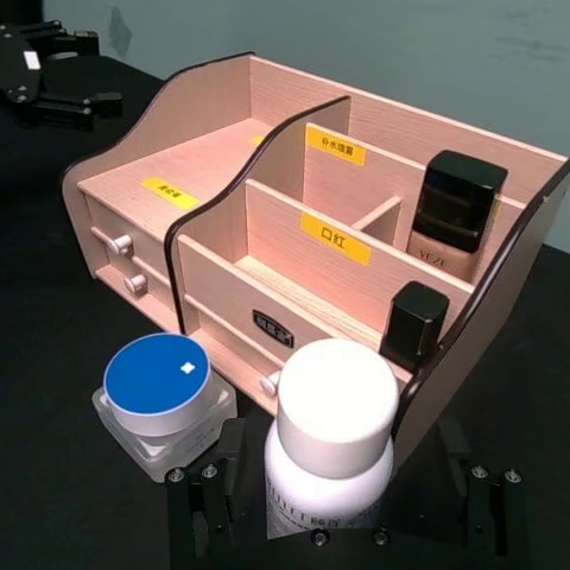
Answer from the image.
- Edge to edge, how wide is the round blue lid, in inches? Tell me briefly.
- About 2.0 inches.
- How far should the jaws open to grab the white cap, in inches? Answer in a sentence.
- It measures about 1.3 inches.
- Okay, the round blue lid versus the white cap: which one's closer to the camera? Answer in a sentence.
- It's the white cap.
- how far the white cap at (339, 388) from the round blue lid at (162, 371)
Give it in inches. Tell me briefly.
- Roughly 5.5 inches.
